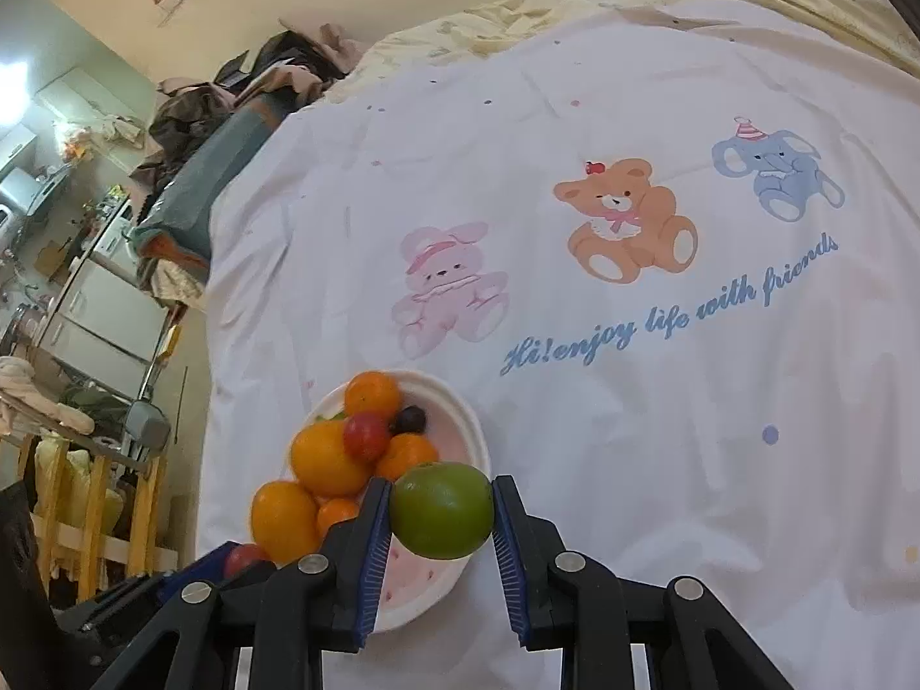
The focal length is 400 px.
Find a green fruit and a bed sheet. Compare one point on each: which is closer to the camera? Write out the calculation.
Green fruit: pixel (441, 510), depth ≈ 10.3 cm
Bed sheet: pixel (683, 448), depth ≈ 19.5 cm
Compare the depths: 10.3 < 19.5
Closer to the camera: green fruit
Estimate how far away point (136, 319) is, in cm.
202.3
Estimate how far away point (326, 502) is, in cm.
26.9
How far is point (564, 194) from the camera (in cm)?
31.0
